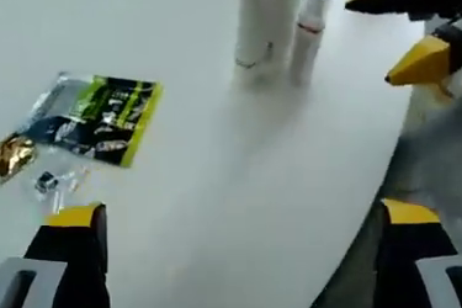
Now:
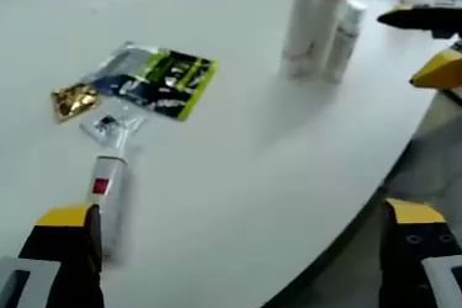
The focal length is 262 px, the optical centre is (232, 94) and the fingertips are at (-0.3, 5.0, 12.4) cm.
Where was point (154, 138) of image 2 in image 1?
[100, 192]
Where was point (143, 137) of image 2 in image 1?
[87, 193]
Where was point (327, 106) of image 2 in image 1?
[295, 116]
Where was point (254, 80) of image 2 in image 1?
[207, 98]
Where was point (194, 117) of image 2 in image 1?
[140, 159]
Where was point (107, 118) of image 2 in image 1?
[45, 175]
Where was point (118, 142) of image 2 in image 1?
[57, 209]
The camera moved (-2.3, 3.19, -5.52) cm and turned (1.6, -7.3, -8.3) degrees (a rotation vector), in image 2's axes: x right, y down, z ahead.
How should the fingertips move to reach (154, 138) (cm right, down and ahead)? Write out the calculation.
Same point in image 1: (100, 192)
Lens distortion: too large to triangulate
Depth ≈ 26.5 cm
Right of the camera ≈ -8.3 cm
Down from the camera ≈ 4.6 cm
Offset = (right, down, depth) - fingertips = (-8.3, 4.6, 26.5) - (-0.3, 5.0, 12.4) = (-8.0, -0.4, 14.1) cm
Between the fingers? no
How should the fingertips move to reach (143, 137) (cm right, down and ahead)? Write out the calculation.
Same point in image 1: (87, 193)
Lens distortion: too large to triangulate
Depth ≈ 26.3 cm
Right of the camera ≈ -9.4 cm
Down from the camera ≈ 4.5 cm
Offset = (right, down, depth) - fingertips = (-9.4, 4.5, 26.3) - (-0.3, 5.0, 12.4) = (-9.1, -0.5, 13.9) cm
Between the fingers? no
